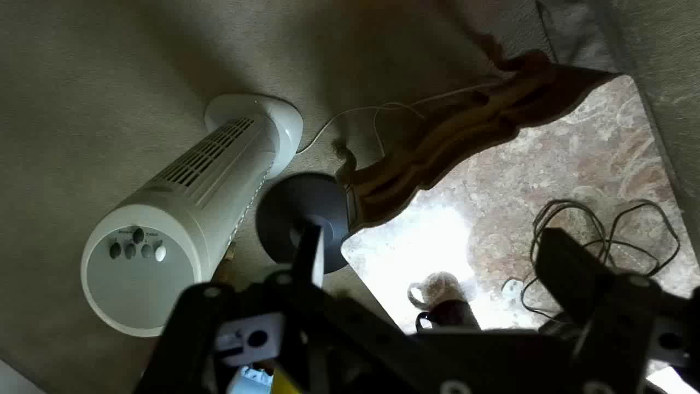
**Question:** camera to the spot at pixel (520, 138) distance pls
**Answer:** 63.4 cm

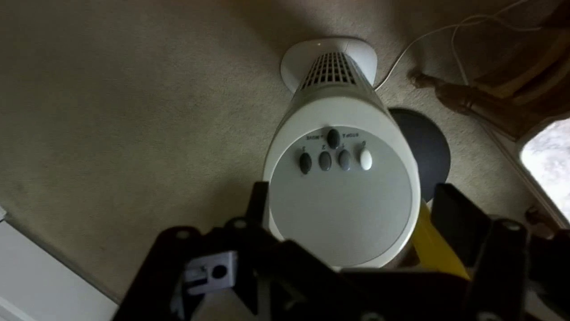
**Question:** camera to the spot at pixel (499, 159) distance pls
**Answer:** 102.0 cm

